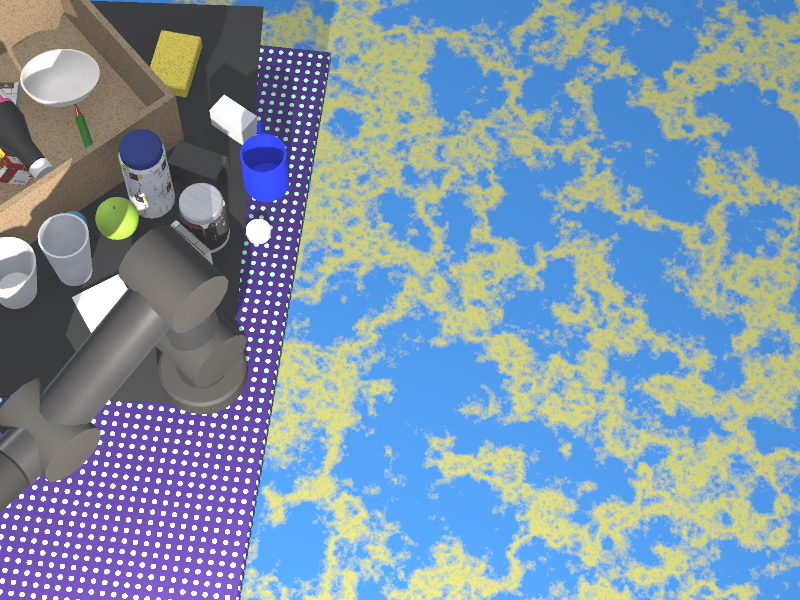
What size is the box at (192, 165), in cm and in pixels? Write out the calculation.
Actual span: about 8.7 cm
Opposite edges: (170, 158), (227, 178)
Apparent span = sqrt((227 - 170)^2 + (178 - 158)^2) = 60 px
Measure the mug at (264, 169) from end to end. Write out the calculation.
Actual span: about 11.4 cm
Opposite edges: (259, 122), (268, 201)
Apparent span = sqrt((268 - 259)^2 + (201 - 122)^2) = 80 px
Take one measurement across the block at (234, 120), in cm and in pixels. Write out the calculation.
Actual span: about 7.2 cm
Opposite edges: (213, 106), (254, 134)
Apparent span = sqrt((254 - 213)^2 + (134 - 106)^2) = 50 px
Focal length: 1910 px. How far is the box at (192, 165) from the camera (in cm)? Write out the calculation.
Distance = focal length * actual span / apparent span = 1910 * 8.7 / 60 = 276.9 cm
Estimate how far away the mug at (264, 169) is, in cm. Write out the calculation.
Distance = focal length * actual span / apparent span = 1910 * 11.4 / 80 = 272.2 cm
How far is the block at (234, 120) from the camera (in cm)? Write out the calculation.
Distance = focal length * actual span / apparent span = 1910 * 7.2 / 50 = 275.0 cm
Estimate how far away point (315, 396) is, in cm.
333.6
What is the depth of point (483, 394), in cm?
333.8
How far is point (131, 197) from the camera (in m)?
2.688
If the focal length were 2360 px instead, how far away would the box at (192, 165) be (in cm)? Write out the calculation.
Distance = focal length * actual span / apparent span = 2360 * 8.7 / 60 = 342.2 cm
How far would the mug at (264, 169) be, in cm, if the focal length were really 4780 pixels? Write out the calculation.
Distance = focal length * actual span / apparent span = 4780 * 11.4 / 80 = 681.1 cm
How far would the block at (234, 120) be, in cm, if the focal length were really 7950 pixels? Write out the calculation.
Distance = focal length * actual span / apparent span = 7950 * 7.2 / 50 = 1144.8 cm
